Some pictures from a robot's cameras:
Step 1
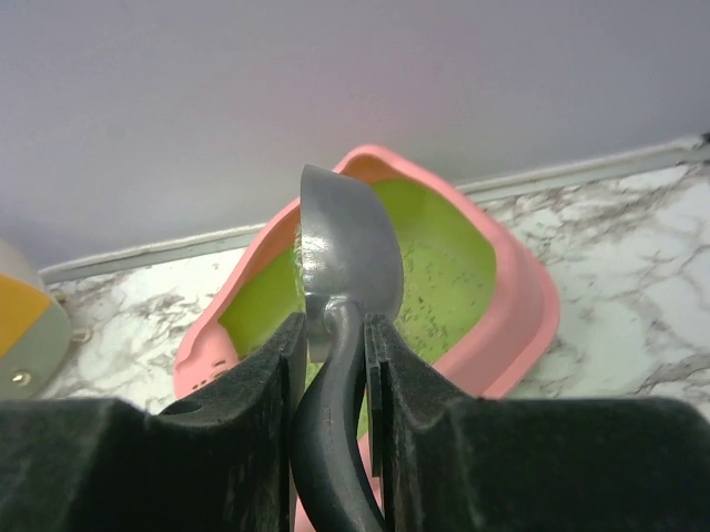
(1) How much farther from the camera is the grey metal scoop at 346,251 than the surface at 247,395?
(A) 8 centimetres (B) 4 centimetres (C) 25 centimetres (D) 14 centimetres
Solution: (A) 8 centimetres
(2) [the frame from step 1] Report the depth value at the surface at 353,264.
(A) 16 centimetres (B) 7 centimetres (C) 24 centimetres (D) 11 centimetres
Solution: (A) 16 centimetres
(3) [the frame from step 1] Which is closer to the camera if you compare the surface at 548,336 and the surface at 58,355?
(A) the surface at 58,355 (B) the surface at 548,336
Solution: (B) the surface at 548,336
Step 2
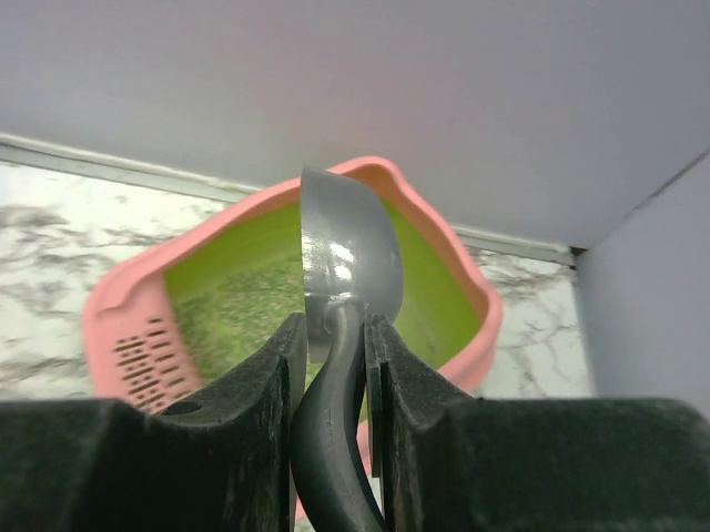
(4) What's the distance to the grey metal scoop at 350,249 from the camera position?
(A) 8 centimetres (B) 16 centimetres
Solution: (B) 16 centimetres
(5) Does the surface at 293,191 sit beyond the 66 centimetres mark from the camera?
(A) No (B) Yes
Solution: (A) No
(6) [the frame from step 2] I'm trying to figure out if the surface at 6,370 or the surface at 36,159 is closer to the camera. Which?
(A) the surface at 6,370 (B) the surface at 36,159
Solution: (A) the surface at 6,370
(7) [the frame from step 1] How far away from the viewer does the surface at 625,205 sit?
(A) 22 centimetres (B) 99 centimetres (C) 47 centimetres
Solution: (C) 47 centimetres
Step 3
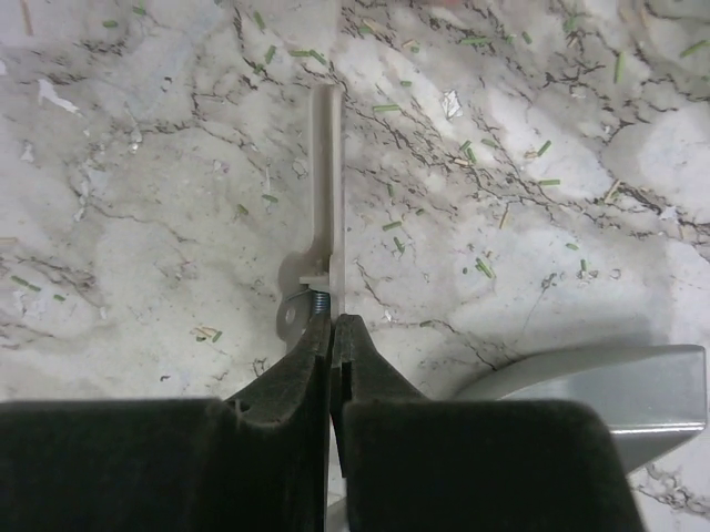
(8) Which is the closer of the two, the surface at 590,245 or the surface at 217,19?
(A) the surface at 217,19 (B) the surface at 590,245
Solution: (A) the surface at 217,19
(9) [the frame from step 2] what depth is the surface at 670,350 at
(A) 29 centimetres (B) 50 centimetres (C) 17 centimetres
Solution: (B) 50 centimetres
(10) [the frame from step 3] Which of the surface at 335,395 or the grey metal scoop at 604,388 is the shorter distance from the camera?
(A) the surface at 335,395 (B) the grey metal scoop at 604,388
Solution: (A) the surface at 335,395
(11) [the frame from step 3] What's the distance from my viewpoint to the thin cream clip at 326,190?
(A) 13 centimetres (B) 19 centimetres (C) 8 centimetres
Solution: (B) 19 centimetres
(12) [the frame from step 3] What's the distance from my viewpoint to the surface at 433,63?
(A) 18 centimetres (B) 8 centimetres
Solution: (A) 18 centimetres
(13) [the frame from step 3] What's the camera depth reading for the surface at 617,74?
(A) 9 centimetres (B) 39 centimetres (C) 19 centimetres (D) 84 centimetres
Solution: (C) 19 centimetres
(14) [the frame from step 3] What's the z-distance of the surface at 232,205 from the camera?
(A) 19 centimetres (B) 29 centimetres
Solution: (A) 19 centimetres
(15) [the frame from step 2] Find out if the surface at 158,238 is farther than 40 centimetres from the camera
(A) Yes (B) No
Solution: (A) Yes
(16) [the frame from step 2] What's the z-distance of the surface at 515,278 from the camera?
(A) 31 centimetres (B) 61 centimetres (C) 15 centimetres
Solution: (B) 61 centimetres
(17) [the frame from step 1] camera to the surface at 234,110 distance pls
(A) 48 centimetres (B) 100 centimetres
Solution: (A) 48 centimetres
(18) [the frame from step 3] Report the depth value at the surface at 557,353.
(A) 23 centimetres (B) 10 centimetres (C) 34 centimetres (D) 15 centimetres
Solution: (A) 23 centimetres
